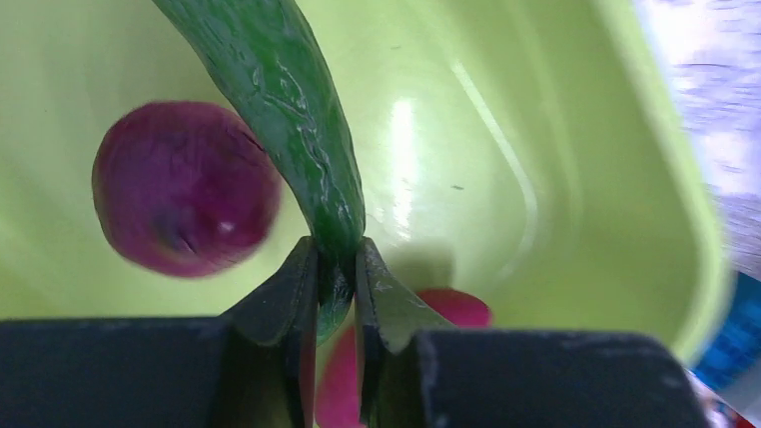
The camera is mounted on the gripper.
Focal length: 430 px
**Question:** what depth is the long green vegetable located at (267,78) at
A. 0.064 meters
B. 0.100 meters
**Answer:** B. 0.100 meters

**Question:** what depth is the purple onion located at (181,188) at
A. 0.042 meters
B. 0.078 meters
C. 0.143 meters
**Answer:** C. 0.143 meters

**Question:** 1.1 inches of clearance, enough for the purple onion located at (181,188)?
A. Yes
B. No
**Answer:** B. No

